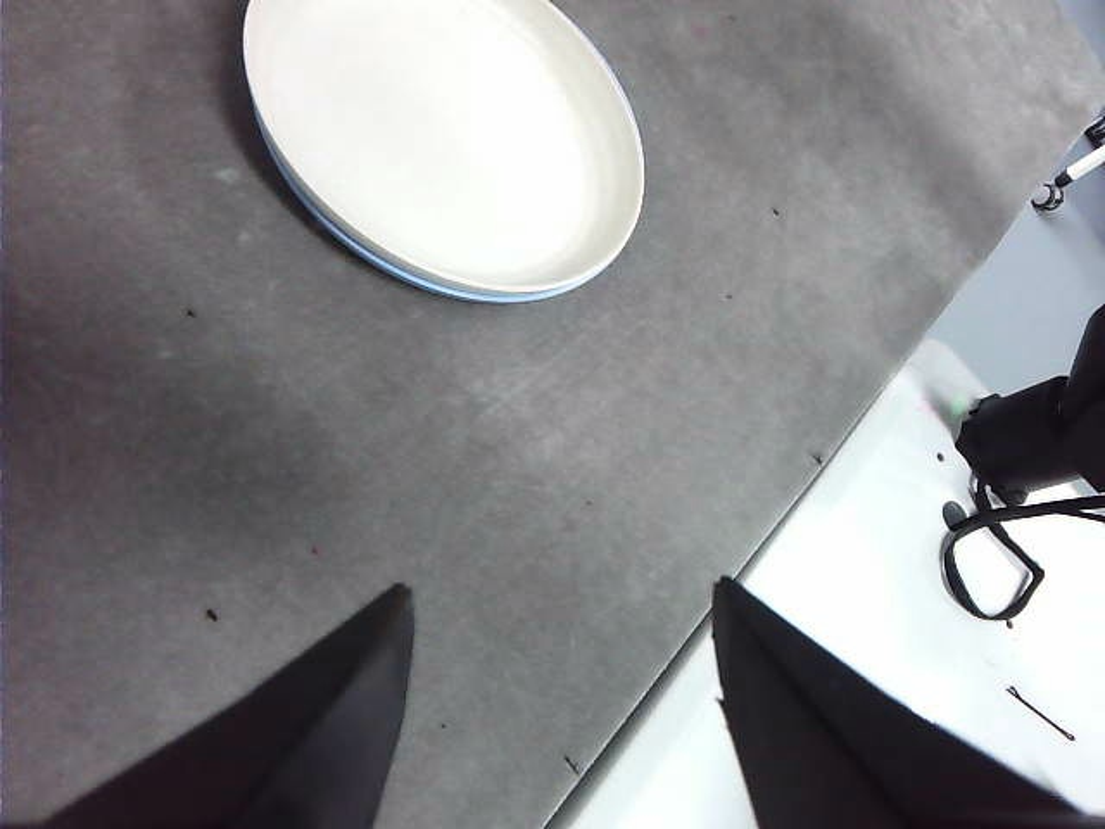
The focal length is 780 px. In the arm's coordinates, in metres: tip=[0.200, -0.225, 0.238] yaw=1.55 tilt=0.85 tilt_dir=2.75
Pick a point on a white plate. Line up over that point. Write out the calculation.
White plate: pixel (458, 137)
Where the gripper would land: (356, 703)
Offset right in the image: about 0.020 m
Offset up in the image: about 0.274 m
Image right, in the arm's axes = (cos(yaw), sin(yaw)) = (cos(1.55), sin(1.55)) = (0.021, 1.000)
Image up, in the arm's axes = (-sin(yaw), cos(yaw)) = (-1.000, 0.021)
Move = offset right * image right + offset up * image up = 0.020 * (0.021, 1.000) + 0.274 * (-1.000, 0.021) = (-0.274, 0.026) m
Target = tip + move = (0.200, -0.225) + (-0.274, 0.026) = (-0.074, -0.199) m
Distance to move = sqrt((-0.274)^2 + 0.026^2) = 0.275 m
Lined up before the move (within 0.02 m)? 0.275 >= 0.02, so no
